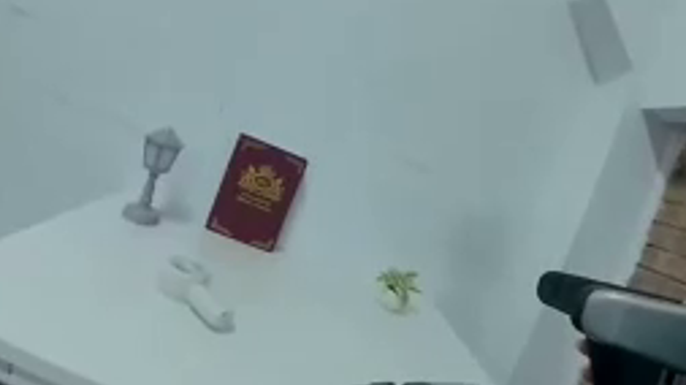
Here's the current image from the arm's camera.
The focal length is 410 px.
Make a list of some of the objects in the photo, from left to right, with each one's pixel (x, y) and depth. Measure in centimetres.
1. gray lamp figurine: [161, 150], 69.2 cm
2. dark red book: [261, 183], 85.7 cm
3. small green potted plant: [397, 288], 82.2 cm

